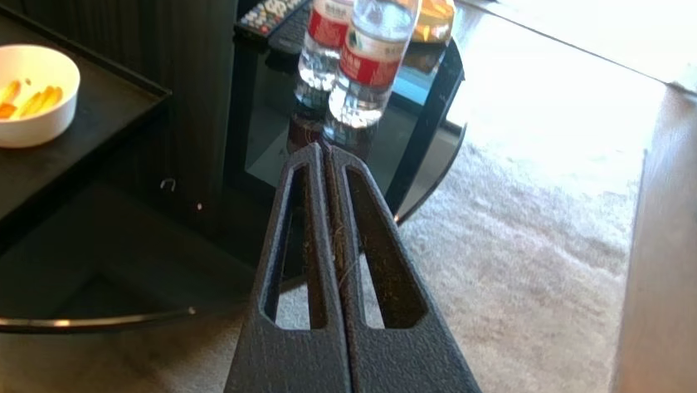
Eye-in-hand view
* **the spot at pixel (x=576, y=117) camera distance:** 1.546 m.
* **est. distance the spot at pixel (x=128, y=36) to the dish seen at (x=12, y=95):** 0.174 m.
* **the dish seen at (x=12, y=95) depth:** 0.522 m.
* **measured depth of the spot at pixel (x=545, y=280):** 1.125 m.
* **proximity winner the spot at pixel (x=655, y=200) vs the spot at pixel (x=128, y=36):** The spot at pixel (x=128, y=36).
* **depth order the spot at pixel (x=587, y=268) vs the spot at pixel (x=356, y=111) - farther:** The spot at pixel (x=587, y=268).
